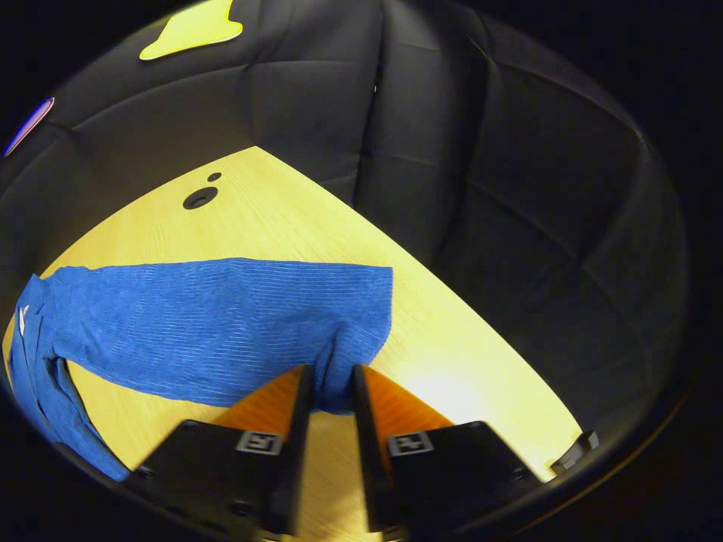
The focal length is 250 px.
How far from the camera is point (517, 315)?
0.566m

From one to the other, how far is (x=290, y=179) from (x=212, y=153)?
0.224 metres

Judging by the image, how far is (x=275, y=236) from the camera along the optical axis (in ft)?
0.707

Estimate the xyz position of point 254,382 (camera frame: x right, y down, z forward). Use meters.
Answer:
(-0.064, 0.079, 0.124)

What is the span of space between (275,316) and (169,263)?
5.39 inches

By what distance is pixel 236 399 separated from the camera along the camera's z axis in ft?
0.373

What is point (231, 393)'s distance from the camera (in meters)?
0.116

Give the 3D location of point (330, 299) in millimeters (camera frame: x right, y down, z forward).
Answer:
(-22, 23, 169)

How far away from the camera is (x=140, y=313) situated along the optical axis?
143 millimetres

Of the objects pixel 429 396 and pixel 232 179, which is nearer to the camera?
pixel 429 396

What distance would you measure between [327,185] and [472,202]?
379mm

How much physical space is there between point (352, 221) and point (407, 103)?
0.428m

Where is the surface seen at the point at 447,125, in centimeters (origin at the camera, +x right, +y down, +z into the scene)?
(20.7, -36.7, 42.2)

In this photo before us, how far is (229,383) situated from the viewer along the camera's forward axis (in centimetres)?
12.0

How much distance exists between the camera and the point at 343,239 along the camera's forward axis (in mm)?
215

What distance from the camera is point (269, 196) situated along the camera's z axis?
0.263 m

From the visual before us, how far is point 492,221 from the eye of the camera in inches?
20.36

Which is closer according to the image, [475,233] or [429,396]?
[429,396]

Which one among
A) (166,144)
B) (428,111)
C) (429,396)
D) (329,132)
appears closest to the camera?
(429,396)

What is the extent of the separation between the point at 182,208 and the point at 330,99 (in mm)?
399

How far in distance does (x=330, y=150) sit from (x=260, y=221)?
1.312 feet

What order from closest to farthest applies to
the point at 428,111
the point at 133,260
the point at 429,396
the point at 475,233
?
the point at 429,396, the point at 133,260, the point at 428,111, the point at 475,233

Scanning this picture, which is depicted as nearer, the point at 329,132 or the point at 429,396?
the point at 429,396
